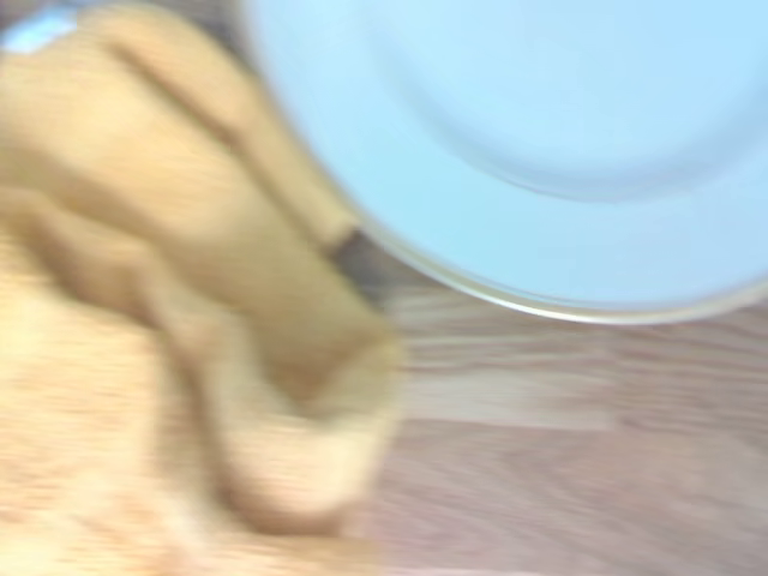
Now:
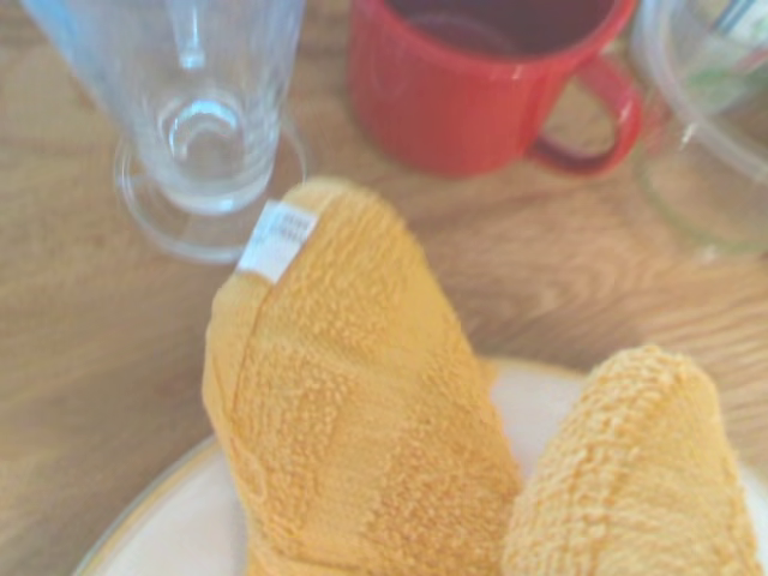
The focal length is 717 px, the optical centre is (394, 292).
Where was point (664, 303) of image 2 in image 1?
out of view
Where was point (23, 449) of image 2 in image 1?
out of view
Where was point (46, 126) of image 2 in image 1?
out of view
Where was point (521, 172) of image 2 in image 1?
out of view
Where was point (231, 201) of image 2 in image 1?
out of view
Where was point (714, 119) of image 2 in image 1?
out of view
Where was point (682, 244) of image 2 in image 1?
out of view
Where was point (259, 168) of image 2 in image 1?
out of view
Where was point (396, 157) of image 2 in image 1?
out of view
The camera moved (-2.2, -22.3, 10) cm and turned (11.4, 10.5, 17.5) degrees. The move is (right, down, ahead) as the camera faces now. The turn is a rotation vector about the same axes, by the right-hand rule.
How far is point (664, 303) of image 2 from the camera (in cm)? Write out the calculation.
In image 1: out of view, so can't triangulate
Estimated depth ~ 27.6 cm
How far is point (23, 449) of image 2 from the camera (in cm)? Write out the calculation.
In image 1: out of view, so can't triangulate
Estimated depth ~ 22.8 cm
